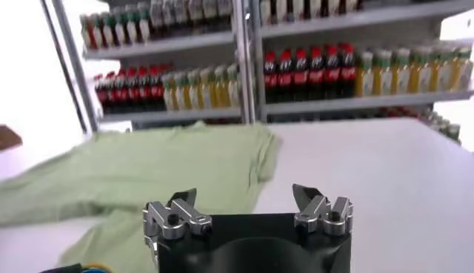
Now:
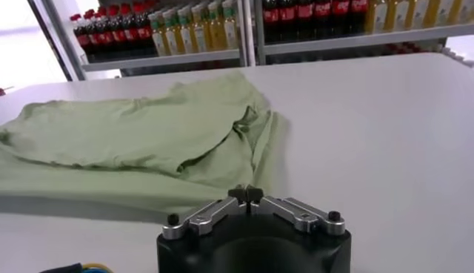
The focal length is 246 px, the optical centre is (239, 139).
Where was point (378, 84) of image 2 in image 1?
[360, 143]
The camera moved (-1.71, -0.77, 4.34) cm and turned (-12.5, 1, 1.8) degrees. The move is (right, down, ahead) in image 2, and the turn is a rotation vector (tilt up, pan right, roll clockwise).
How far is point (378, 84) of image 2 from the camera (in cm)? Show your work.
Match in image 1: (360, 143)
Lens distortion: small
Corrected for the turn = (360, 143) rotated by (12.5, -1, -1.8) degrees = (357, 85)
Parallax in x = 357 - 378 = -21 px
Pixels from centre = 357 - 239 = 118 px
Depth = (focal length * move right - pixels from centre * move ahead) / parallax = (246 * (-1.71) - 118 * 4.34) / (-21) = (-420.66 - 512.12) / (-21) = -932.78 / (-21) = 44.4 cm
